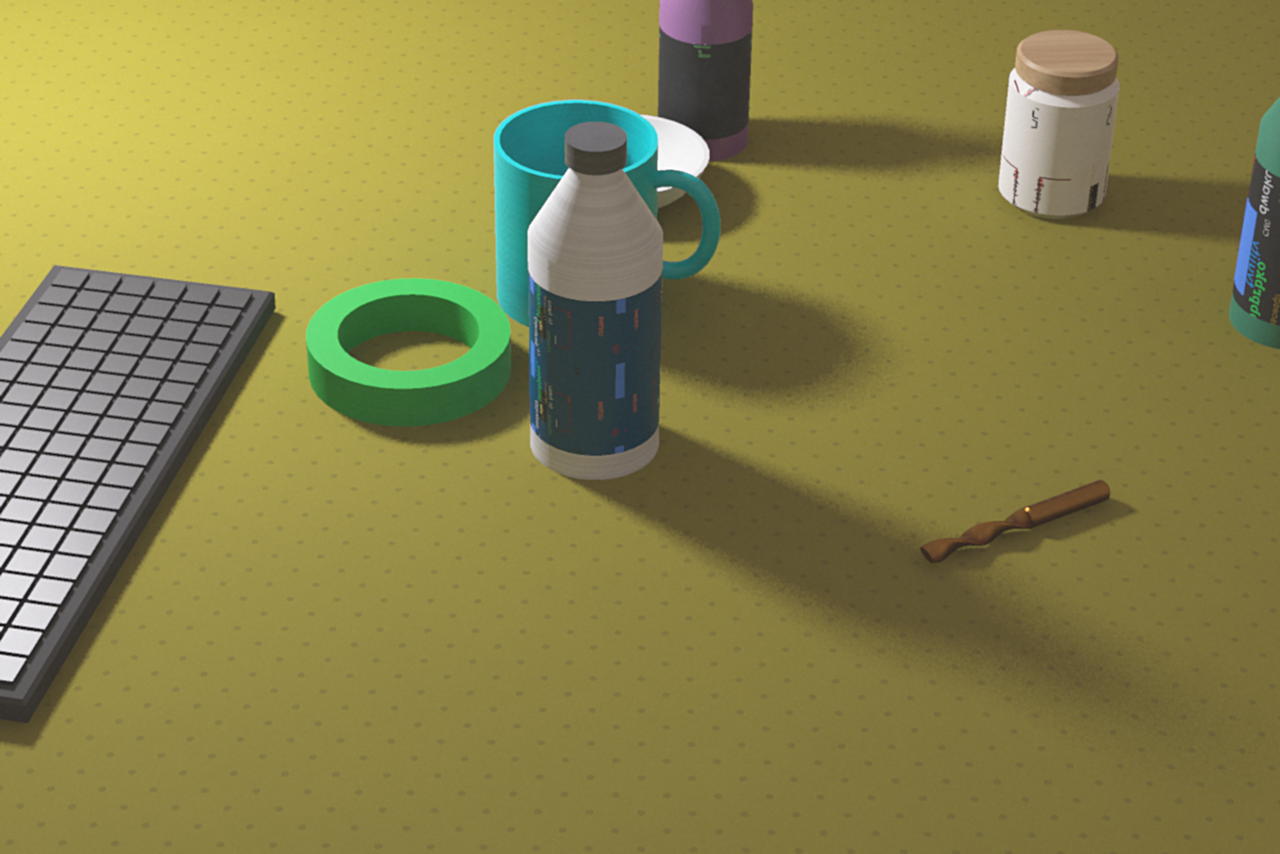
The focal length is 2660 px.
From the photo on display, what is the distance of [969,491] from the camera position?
1353mm

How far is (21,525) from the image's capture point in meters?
1.291

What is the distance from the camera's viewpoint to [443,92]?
1.702m

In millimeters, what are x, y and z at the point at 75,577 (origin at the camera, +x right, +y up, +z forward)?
(-267, -71, 1258)

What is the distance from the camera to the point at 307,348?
1415 millimetres

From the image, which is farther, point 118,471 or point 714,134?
point 714,134

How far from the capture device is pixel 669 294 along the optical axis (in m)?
1.505

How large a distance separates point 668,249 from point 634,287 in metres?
0.250

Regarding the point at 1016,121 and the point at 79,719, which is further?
the point at 1016,121

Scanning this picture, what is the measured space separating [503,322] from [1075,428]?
310 millimetres

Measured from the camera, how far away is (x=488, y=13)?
1796 mm

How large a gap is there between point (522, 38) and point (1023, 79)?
0.379 metres

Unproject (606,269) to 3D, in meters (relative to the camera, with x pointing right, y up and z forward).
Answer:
(-0.016, 0.076, 1.287)

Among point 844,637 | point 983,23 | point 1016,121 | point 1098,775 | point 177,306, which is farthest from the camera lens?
point 983,23

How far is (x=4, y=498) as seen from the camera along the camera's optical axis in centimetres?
130.9

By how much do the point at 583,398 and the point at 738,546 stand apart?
0.352 ft

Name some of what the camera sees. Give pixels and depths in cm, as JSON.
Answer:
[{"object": "jar", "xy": [1059, 124], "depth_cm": 153.8}]

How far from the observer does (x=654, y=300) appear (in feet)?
4.320
